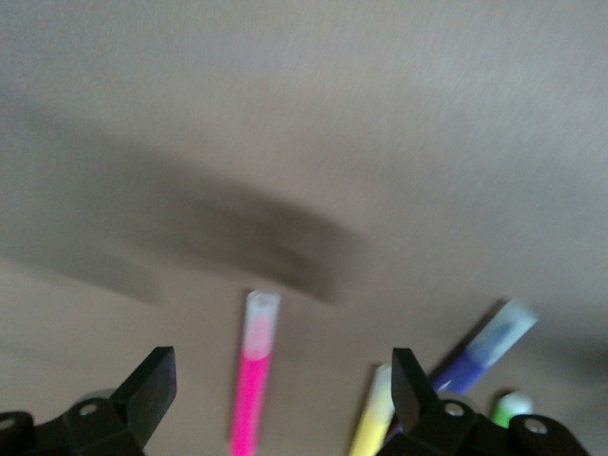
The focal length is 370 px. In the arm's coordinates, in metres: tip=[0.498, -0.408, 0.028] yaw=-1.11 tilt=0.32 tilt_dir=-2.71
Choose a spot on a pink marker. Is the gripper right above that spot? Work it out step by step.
Pink marker: pixel (262, 303)
Spot straight below the gripper: (287, 319)
Error right in the image ≈ -0.012 m
Error up in the image ≈ 0.014 m
Image right, in the arm's axes = (cos(yaw), sin(yaw)) = (cos(-1.11), sin(-1.11)) = (0.445, -0.896)
Image up, in the arm's axes = (-sin(yaw), cos(yaw)) = (0.896, 0.445)
Move = error right · image right + error up · image up = -0.012 · (0.445, -0.896) + 0.014 · (0.896, 0.445) = (0.007, 0.017) m
Target = tip + move = (0.498, -0.408) + (0.007, 0.017) = (0.505, -0.391) m
Distance to move = √(0.007² + 0.017²) = 0.018 m
Lined up (within 0.02 m)? 0.018 < 0.02, so yes
